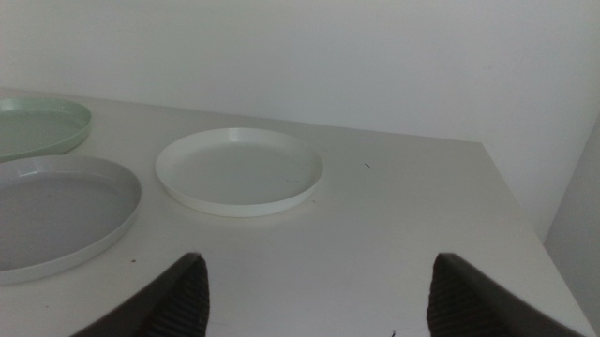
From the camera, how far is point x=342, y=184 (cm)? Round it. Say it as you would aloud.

fifty centimetres

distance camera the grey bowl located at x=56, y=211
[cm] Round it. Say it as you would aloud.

forty centimetres

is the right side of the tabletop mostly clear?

yes, mostly clear

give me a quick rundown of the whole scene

Three shallow round dishes with raised rims sit on a pale tabletop: a light green one and a grey one cut off at the left edge, and a white one nearer the middle. The right side of the table is mostly clear, with plain pale walls behind and to the right. Two dark gripper fingers show at the bottom of the frame.

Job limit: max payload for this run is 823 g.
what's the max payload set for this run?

823 g

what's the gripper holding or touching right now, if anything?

Nothing, the two dark fingers are apart with nothing between them.

